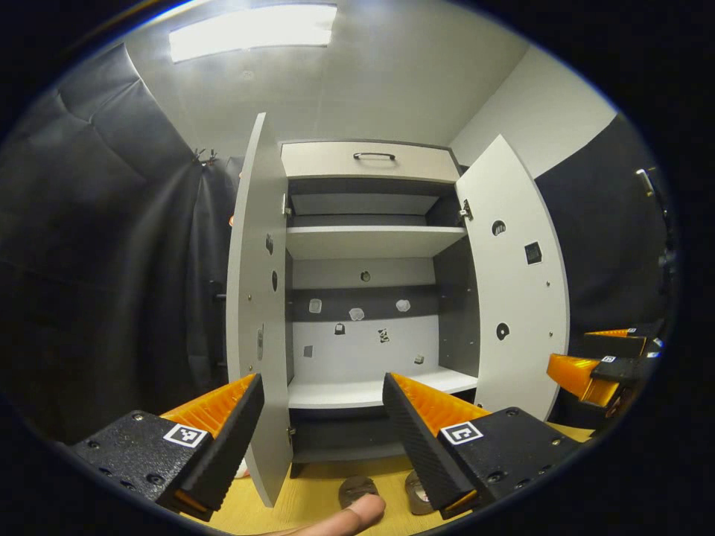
Operator: If I'm looking through this camera, how far away is the dark bar handle at (373, 156)?
Robot: about 23.4 inches
Operator: Check whether the spot at pixel (368, 266) lies at a greater depth than the spot at pixel (130, 354). True or false?
Robot: true
Operator: How far off is the spot at pixel (516, 248) from the dark bar handle at (373, 156)?
Robot: about 17.7 inches
Operator: The spot at pixel (474, 173) vs the spot at pixel (472, 154), which is nearer the lens?
Robot: the spot at pixel (474, 173)
Operator: Which one is deeper in the image, the spot at pixel (330, 386) or the spot at pixel (364, 129)?
Robot: the spot at pixel (364, 129)
Operator: Need depth of the spot at pixel (516, 248) from the camera.
Robot: about 15.5 inches
Operator: Now find how far the spot at pixel (474, 173) is from the spot at pixel (130, 354).
Robot: about 40.0 inches
